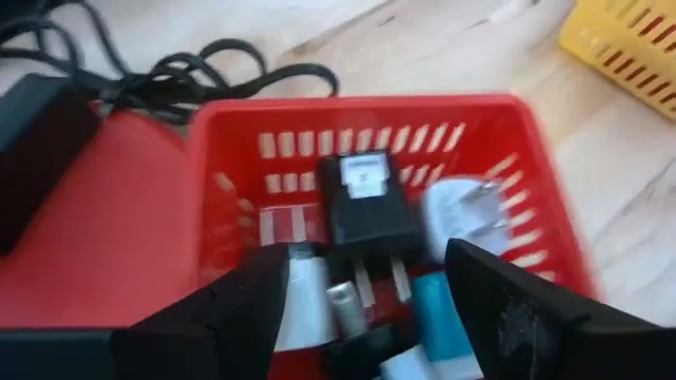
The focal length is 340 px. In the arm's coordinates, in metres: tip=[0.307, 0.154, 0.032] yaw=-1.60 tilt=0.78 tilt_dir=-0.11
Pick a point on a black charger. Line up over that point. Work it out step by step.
Black charger: pixel (368, 206)
Where the gripper would land: (371, 254)
Error right in the picture ≈ 0.000 m
Error up in the picture ≈ 0.016 m
Picture right, in the arm's axes = (cos(yaw), sin(yaw)) = (cos(-1.60), sin(-1.60)) = (-0.029, -1.000)
Picture up, in the arm's axes = (-sin(yaw), cos(yaw)) = (1.000, -0.029)
Move = error right * picture right + error up * picture up = 0.000 * (-0.029, -1.000) + 0.016 * (1.000, -0.029) = (0.016, 0.000) m
Target = tip + move = (0.307, 0.154) + (0.016, 0.000) = (0.323, 0.154) m
Length of the move = sqrt(0.016^2 + 0.000^2) = 0.016 m
Lined up to begin with (within 0.02 m)? 0.016 < 0.02, so yes
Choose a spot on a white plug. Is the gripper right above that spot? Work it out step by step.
White plug: pixel (458, 215)
Where the gripper would land: (371, 254)
Error right in the picture ≈ 0.031 m
Error up in the picture ≈ 0.014 m
Picture right, in the arm's axes = (cos(yaw), sin(yaw)) = (cos(-1.60), sin(-1.60)) = (-0.029, -1.000)
Picture up, in the arm's axes = (-sin(yaw), cos(yaw)) = (1.000, -0.029)
Move = error right * picture right + error up * picture up = 0.031 * (-0.029, -1.000) + 0.014 * (1.000, -0.029) = (0.013, -0.031) m
Target = tip + move = (0.307, 0.154) + (0.013, -0.031) = (0.320, 0.123) m
Length of the move = sqrt(0.013^2 + (-0.031)^2) = 0.034 m
Lined up (within 0.02 m)? 0.034 >= 0.02, so no
